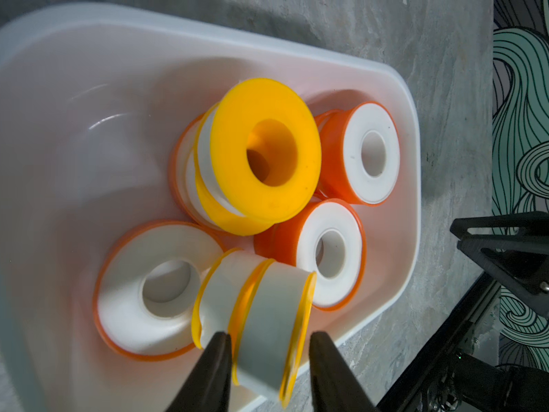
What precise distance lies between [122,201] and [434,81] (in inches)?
15.84

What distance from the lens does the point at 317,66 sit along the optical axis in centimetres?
13.3

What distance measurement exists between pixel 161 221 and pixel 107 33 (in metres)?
0.086

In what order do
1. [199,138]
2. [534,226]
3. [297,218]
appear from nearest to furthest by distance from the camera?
[199,138]
[297,218]
[534,226]

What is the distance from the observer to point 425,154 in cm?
32.2

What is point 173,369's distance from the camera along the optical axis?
0.124 meters

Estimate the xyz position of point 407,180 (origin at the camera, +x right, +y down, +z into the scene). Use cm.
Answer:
(11.8, -2.1, 20.7)

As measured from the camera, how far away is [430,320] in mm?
364

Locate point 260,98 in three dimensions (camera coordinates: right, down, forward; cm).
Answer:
(-0.6, -4.4, 10.1)

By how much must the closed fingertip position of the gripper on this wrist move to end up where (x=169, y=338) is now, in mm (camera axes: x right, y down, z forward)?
(-57, 17, 31)

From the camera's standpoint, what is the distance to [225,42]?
102 millimetres

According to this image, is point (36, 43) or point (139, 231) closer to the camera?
point (36, 43)

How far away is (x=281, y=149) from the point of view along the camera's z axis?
0.385 ft

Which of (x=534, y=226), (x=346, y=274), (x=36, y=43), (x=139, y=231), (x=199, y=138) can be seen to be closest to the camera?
(x=36, y=43)

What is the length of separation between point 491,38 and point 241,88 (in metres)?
0.589

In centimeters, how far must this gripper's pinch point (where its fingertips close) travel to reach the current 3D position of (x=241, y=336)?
1.3

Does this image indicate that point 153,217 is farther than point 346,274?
No

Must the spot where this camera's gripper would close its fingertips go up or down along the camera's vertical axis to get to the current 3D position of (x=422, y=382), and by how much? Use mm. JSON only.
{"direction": "down", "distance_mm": 211}

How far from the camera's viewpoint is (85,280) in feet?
0.413

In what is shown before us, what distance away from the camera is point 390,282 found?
0.199m

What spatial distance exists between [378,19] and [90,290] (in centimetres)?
34.7

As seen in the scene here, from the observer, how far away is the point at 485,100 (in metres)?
0.442

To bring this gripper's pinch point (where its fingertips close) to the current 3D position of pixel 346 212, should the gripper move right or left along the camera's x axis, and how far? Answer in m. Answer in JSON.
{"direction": "right", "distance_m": 0.055}

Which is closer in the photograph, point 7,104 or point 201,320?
point 7,104

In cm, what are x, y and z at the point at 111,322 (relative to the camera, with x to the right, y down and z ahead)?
(-8.1, 5.4, 11.1)

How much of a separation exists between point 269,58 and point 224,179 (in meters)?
0.066

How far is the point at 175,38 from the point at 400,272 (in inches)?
8.61
